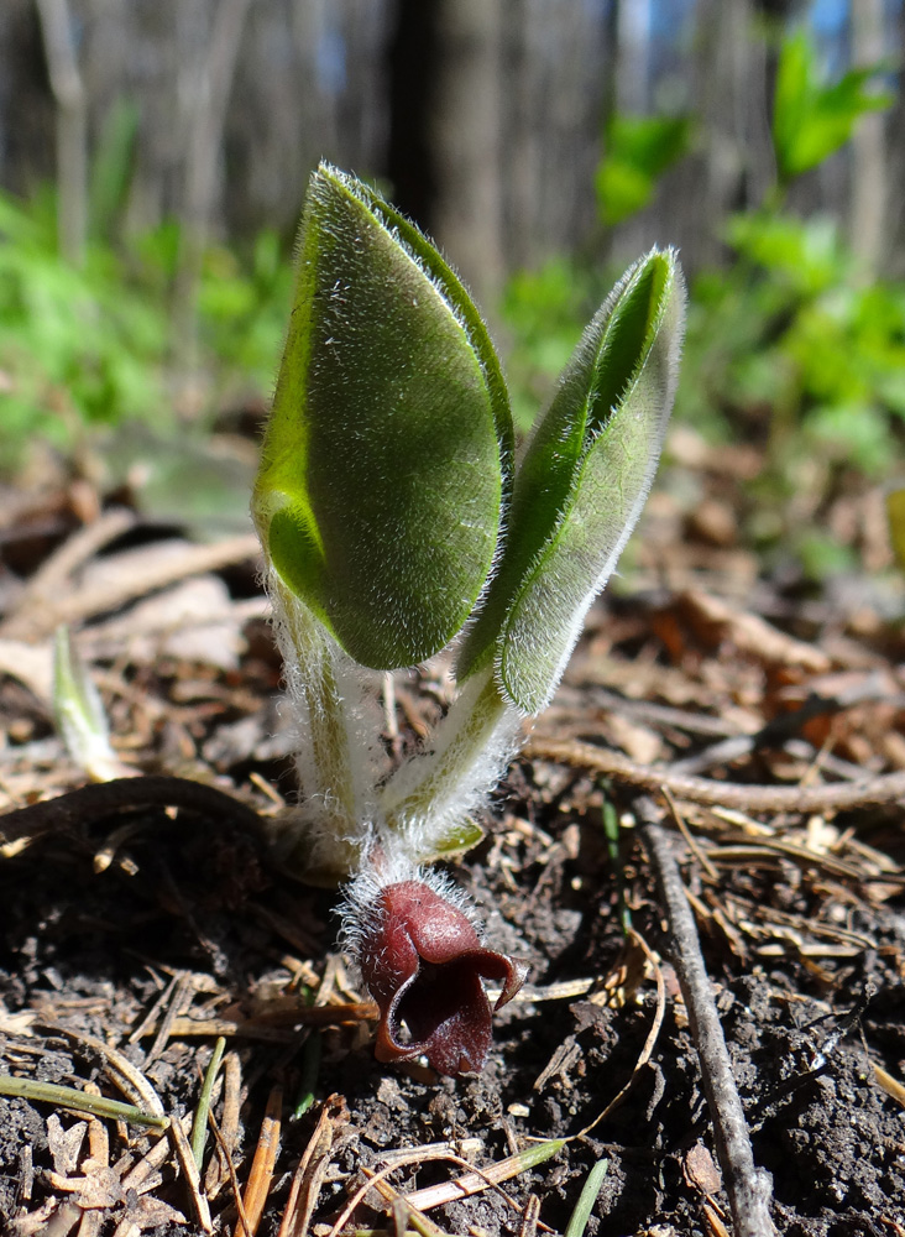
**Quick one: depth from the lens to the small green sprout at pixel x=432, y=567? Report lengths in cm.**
It's 12.1cm away.

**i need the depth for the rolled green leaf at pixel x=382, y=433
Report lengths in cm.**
11.8cm, roughly.

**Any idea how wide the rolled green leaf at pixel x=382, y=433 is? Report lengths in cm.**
2.2cm, roughly.

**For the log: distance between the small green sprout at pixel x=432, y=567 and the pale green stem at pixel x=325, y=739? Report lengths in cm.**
2.4cm

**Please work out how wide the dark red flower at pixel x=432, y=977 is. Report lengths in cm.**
Around 1.4cm across.

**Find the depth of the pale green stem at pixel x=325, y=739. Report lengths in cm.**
It's about 13.4cm away.

